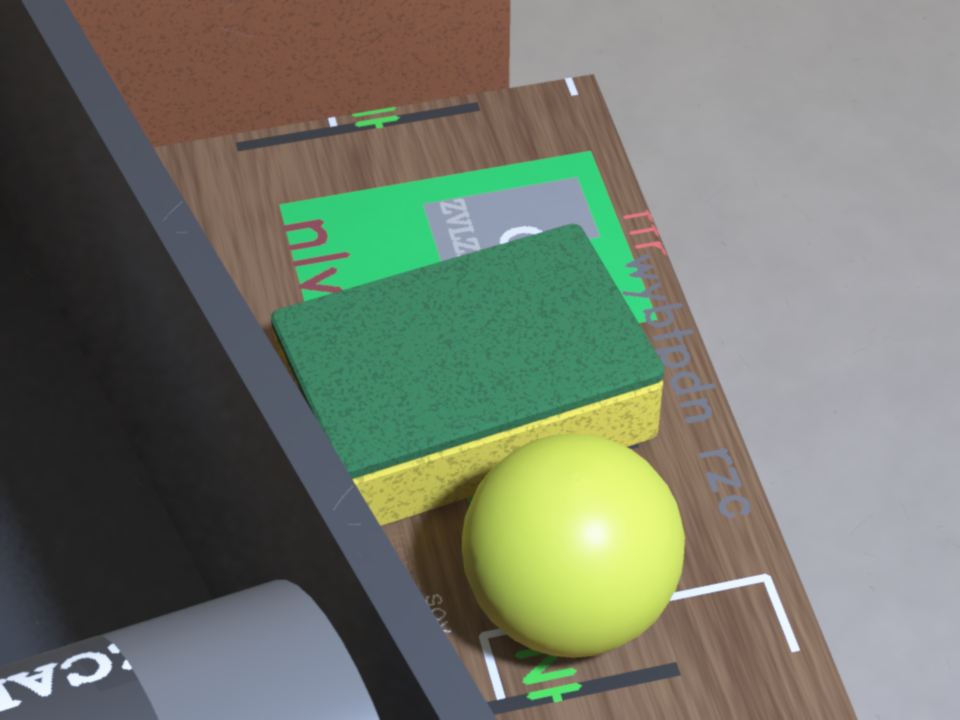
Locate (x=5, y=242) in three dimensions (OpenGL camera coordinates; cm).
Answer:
(-16.8, 4.2, -79.3)

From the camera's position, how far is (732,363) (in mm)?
1851

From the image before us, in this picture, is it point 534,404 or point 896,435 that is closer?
point 534,404

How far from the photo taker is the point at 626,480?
650 millimetres

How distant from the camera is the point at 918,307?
189.1cm

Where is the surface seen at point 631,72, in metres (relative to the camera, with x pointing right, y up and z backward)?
(0.141, 0.267, -2.079)

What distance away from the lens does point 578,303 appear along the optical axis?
73.1 centimetres

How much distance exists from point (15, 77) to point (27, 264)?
11.9cm

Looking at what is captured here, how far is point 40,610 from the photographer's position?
692mm

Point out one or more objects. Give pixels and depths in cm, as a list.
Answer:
- sponge (470, 366): 71.4 cm

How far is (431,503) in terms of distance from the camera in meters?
0.716

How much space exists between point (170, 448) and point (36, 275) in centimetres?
14.4

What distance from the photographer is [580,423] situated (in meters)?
0.716

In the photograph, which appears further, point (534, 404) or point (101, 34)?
point (101, 34)

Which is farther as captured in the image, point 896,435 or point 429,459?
point 896,435

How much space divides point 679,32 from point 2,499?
1.480 metres

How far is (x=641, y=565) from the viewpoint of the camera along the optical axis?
644mm

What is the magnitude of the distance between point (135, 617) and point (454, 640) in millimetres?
99
